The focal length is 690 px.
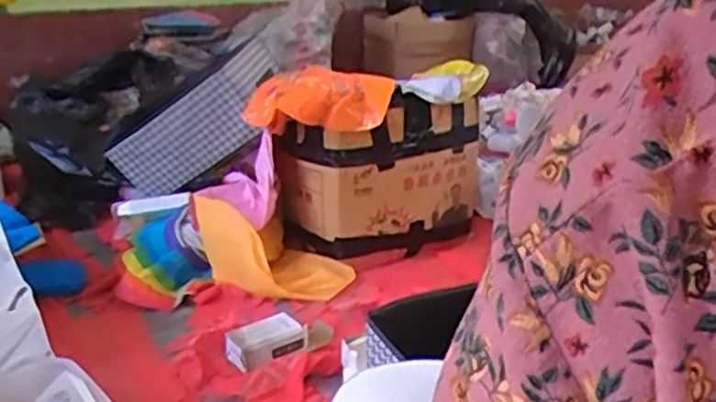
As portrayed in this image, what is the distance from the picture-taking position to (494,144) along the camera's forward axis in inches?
98.39

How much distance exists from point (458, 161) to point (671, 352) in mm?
1520

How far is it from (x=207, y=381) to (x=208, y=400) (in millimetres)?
46

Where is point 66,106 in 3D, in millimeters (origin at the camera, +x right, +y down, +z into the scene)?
(-866, -282, 2058)

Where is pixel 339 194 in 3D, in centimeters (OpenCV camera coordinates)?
(-4.1, -1.5, 152.5)

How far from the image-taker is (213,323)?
4.413 ft

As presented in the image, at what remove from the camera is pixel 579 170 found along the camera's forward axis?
18.6 centimetres

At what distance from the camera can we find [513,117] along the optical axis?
2614 millimetres

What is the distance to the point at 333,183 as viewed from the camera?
5.007ft

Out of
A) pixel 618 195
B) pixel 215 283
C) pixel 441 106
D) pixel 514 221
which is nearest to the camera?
pixel 618 195

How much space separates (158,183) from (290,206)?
1.467 ft

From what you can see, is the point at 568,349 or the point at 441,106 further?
the point at 441,106

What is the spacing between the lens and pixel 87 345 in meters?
1.226

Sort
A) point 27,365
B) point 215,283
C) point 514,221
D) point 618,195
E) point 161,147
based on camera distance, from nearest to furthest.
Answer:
point 618,195 < point 514,221 < point 27,365 < point 215,283 < point 161,147

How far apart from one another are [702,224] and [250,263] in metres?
1.284

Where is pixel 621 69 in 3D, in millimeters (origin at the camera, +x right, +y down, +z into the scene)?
(76, -38, 200)

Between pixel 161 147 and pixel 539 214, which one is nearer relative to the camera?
pixel 539 214

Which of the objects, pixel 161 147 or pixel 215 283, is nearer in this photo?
pixel 215 283

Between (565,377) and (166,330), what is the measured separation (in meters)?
1.251

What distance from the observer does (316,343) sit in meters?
1.299

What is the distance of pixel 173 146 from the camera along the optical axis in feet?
6.047

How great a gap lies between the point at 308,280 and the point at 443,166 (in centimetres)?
44.3

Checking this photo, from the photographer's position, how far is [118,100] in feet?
7.314
